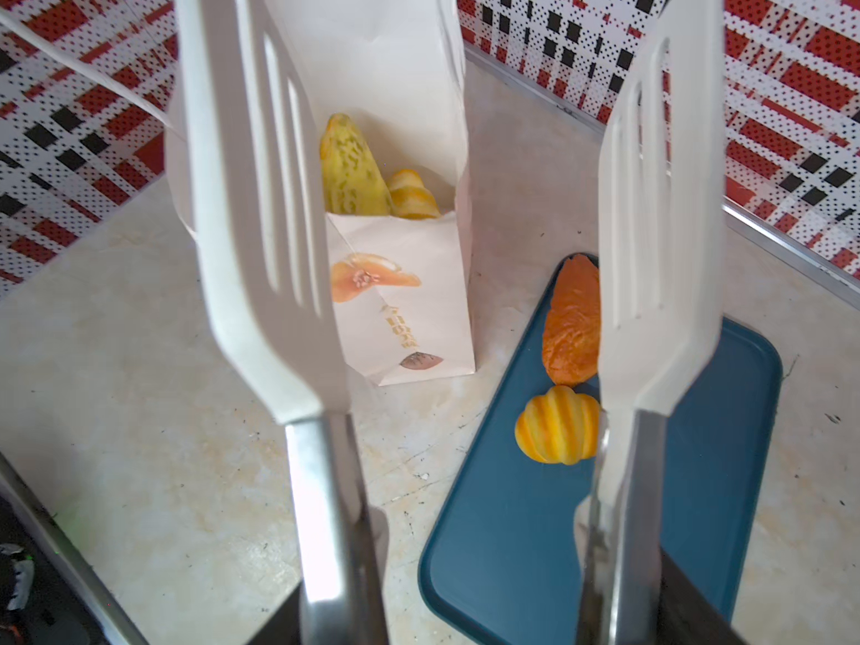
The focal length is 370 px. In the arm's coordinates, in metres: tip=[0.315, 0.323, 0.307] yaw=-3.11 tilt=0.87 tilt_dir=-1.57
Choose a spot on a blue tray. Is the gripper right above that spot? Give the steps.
Blue tray: at (499, 564)
Spot straight below the gripper: (469, 504)
Offset right in the picture ~ 0.028 m
Offset up in the picture ~ -0.048 m
Picture right, in the arm's axes = (cos(yaw), sin(yaw)) = (cos(-3.11), sin(-3.11)) = (-1.000, -0.032)
Picture up, in the arm's axes = (-sin(yaw), cos(yaw)) = (0.032, -1.000)
Move = offset right * picture right + offset up * picture up = 0.028 * (-1.000, -0.032) + (-0.048) * (0.032, -1.000) = (-0.030, 0.047) m
New position = tip + move = (0.315, 0.323) + (-0.030, 0.047) = (0.285, 0.370) m
Length of the move = sqrt((-0.030)**2 + 0.047**2) = 0.056 m
Lined up (within 0.02 m)? 0.056 >= 0.02, so no
